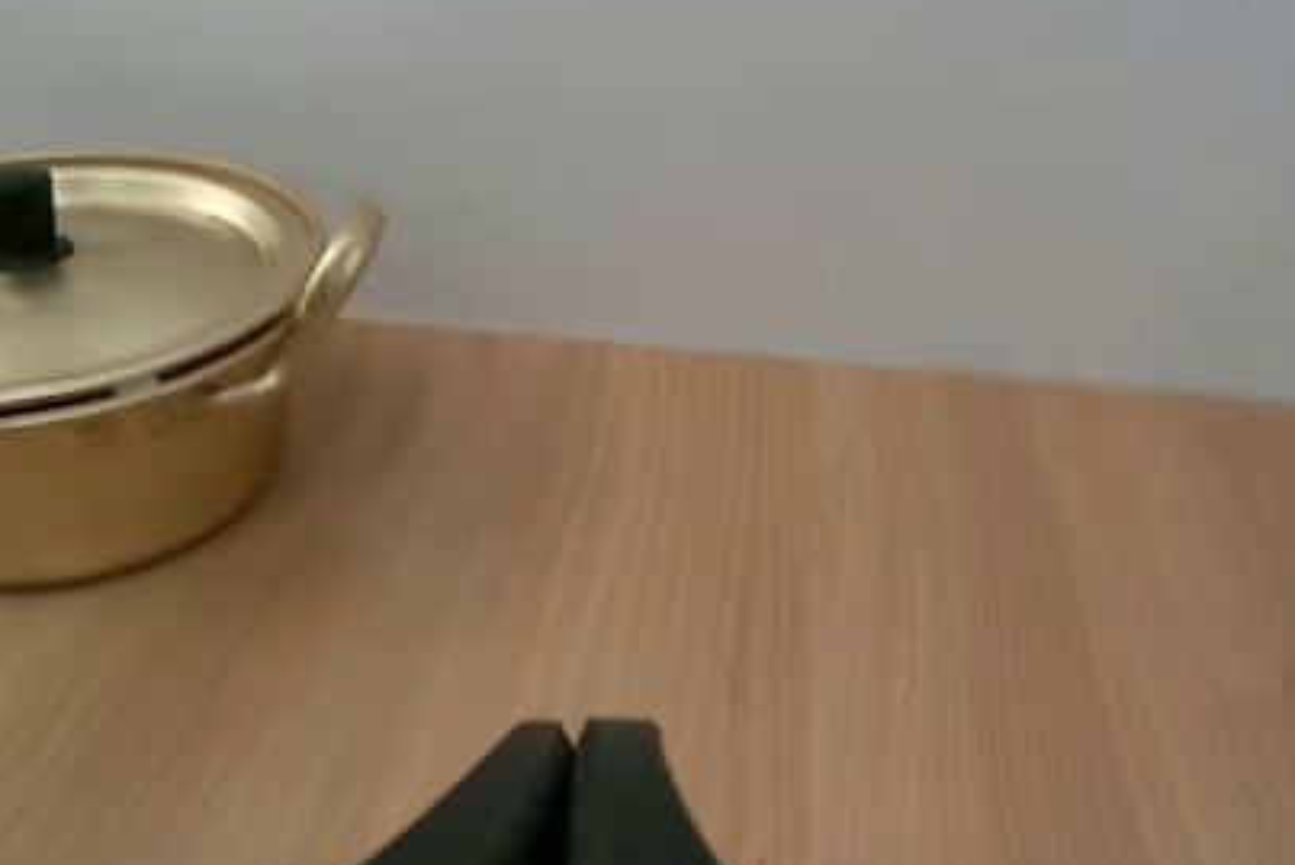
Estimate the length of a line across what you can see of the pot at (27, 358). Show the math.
Actual span ≈ 12.1 cm
Opposite edges: (36, 159), (36, 583)
Span in the image = 583 - 159 = 424 px
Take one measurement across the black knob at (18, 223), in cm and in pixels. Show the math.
Actual span ≈ 2.9 cm
Opposite edges: (12, 165), (23, 267)
Span in the image = √((23 - 12)² + (267 - 165)²) = 103 px
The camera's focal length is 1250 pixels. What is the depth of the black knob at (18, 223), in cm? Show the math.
Distance = focal length · actual span / span in the image = 1250 · 2.9 / 103 = 35.2 cm
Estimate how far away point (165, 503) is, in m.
0.36
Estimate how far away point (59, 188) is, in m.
0.42
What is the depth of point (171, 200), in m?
0.42
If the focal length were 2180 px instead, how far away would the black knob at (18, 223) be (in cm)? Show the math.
Distance = focal length · actual span / span in the image = 2180 · 2.9 / 103 = 61.4 cm
